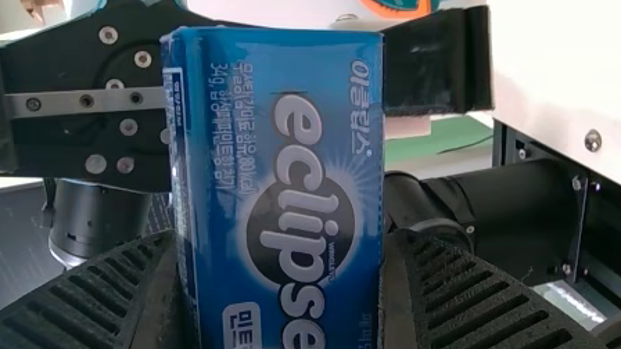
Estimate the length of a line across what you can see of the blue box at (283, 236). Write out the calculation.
Real size ~ 3.6 cm
Edge pixels: (180, 236), (380, 236)
Size in pixels = 380 - 180 = 200 px
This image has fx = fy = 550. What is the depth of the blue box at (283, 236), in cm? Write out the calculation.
Depth = focal length * real size / size in pixels = 550 * 3.6 / 200 = 9.9 cm
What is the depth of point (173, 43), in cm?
8.7
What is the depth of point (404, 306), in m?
0.09
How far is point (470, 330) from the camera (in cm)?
8.5
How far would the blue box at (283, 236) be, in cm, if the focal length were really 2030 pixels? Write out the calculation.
Depth = focal length * real size / size in pixels = 2030 * 3.6 / 200 = 36.5 cm
